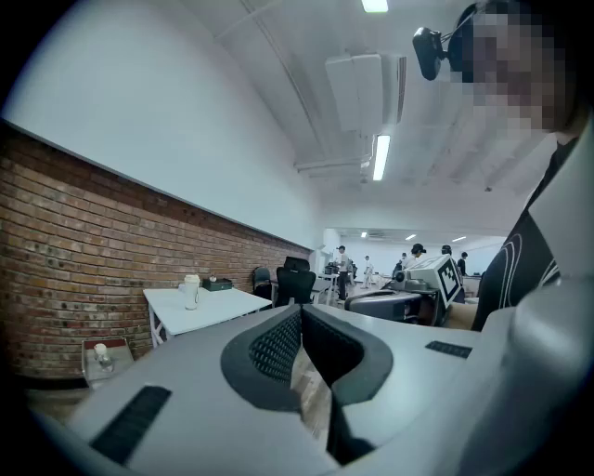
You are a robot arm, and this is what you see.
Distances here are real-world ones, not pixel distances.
* **the point at (266, 245) to the point at (381, 118) straight line:** 224 cm
* **the point at (266, 245)-the point at (389, 229) closer to camera:** The point at (266, 245)
* **viewer distance to the point at (247, 271):** 164 cm
* **the point at (381, 118) range from camera:** 121 cm
* **depth margin the point at (377, 191) over the point at (199, 152):** 245 cm
* **point-to-point distance the point at (377, 191)–the point at (247, 271):** 354 cm
